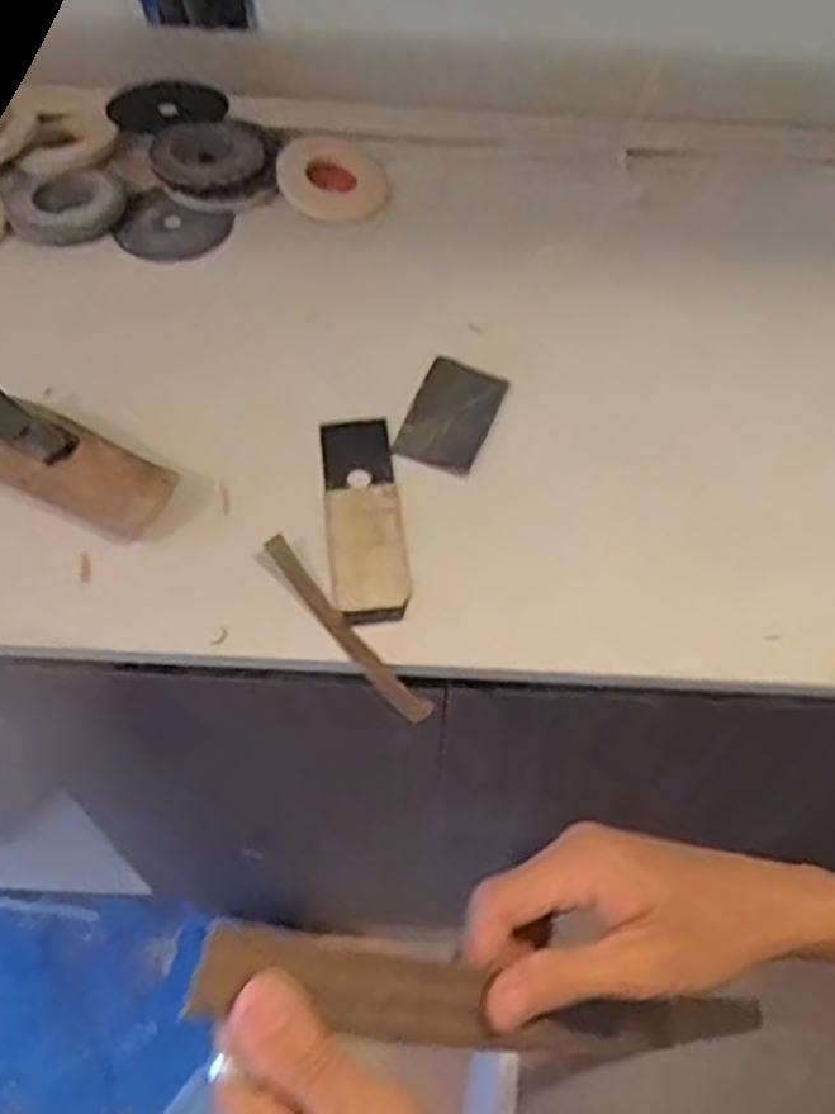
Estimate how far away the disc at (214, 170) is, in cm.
82.2
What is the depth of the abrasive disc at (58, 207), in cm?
80.8
